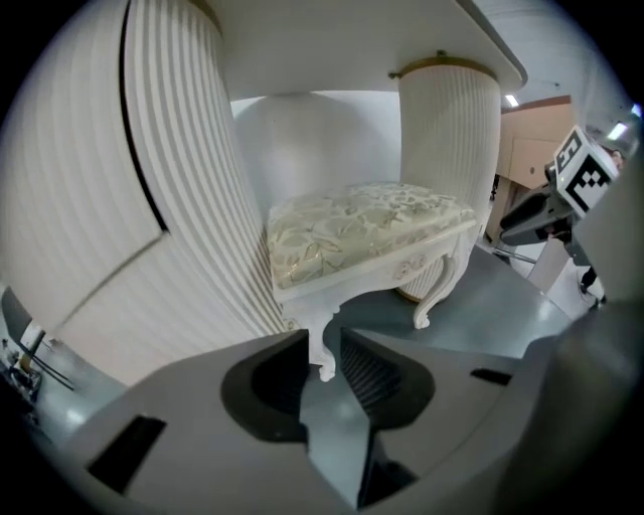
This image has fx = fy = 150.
> Find the depth of the point at (x=399, y=159). Give it in m. Just the number.
0.455
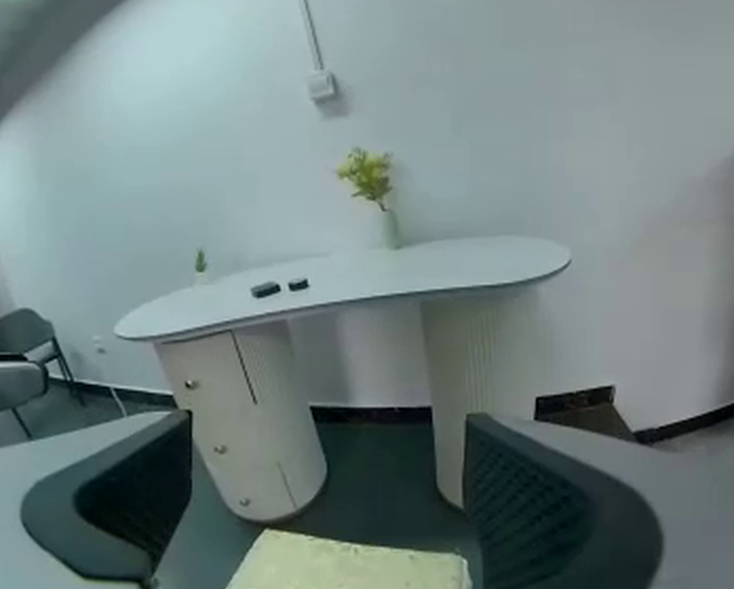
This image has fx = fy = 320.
> Find the depth of the point at (x=87, y=395). Give it in m. Just the number.
1.860
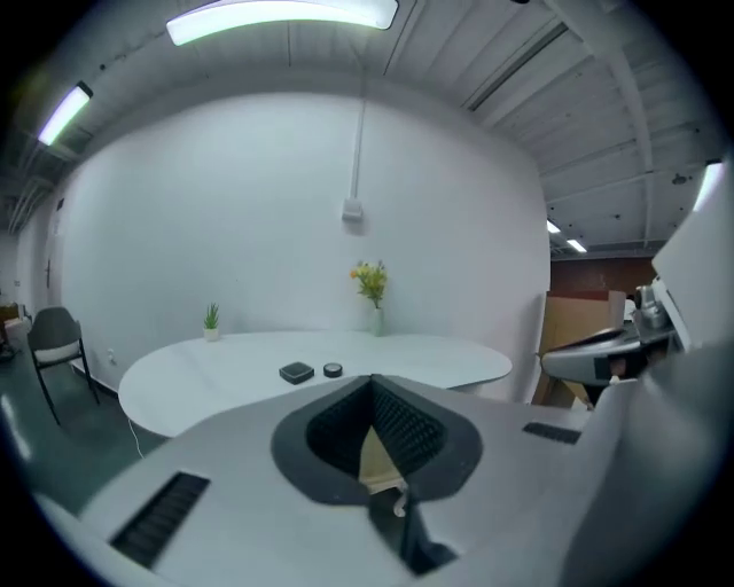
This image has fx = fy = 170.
> Find the depth of the point at (x=428, y=158). Give it in m. Just the number.
0.812
